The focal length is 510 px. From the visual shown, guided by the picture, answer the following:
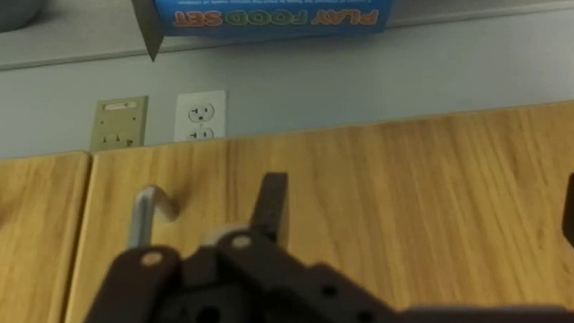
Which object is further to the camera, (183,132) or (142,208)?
(183,132)

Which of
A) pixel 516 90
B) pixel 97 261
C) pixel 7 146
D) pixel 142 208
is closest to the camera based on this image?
pixel 142 208

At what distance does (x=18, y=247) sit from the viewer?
223 millimetres

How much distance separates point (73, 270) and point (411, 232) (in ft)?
0.446

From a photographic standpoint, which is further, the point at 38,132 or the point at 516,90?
the point at 38,132

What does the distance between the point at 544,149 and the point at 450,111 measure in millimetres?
445

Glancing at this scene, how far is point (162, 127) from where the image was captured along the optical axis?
682mm

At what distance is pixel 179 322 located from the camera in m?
0.115

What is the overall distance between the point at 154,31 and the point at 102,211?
41.6 centimetres

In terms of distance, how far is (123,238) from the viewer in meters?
0.219

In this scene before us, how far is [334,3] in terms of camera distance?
0.588 metres

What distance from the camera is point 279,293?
0.094 meters

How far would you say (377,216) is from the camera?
20.9 cm

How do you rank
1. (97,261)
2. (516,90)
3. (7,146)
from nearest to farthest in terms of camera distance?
(97,261)
(516,90)
(7,146)

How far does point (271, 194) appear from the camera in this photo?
141mm

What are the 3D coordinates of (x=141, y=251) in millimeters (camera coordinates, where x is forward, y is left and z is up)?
(112, 30, -19)

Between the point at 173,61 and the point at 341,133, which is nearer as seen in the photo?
the point at 341,133

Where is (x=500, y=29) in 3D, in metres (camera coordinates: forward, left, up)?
(0.699, -0.302, 0.187)

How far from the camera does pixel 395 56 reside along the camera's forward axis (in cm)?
69.6

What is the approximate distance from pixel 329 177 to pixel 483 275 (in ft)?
0.236

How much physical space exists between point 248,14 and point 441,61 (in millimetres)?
273

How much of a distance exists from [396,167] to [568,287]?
0.259ft

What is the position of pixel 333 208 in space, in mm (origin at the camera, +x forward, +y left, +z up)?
(213, -19, -19)
